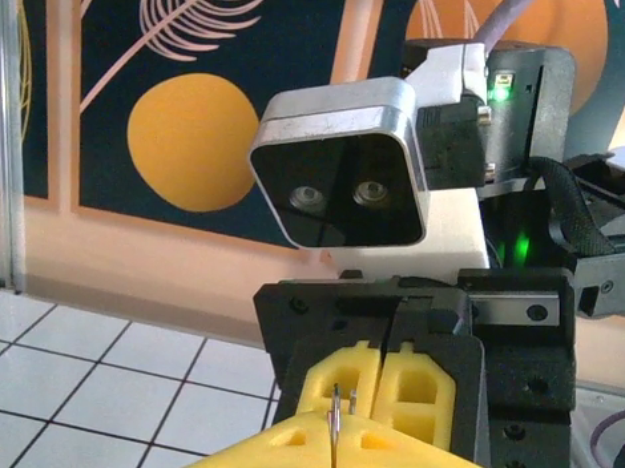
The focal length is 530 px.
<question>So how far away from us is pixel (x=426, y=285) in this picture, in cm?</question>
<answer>About 17cm</answer>
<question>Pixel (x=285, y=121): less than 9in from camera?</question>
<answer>Yes</answer>
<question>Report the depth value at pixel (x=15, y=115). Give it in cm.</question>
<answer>About 68cm</answer>
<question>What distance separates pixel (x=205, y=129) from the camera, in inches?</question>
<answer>About 27in</answer>
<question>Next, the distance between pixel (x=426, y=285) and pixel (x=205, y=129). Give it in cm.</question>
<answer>About 56cm</answer>
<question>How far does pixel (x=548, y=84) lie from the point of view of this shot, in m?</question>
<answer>About 0.21m</answer>
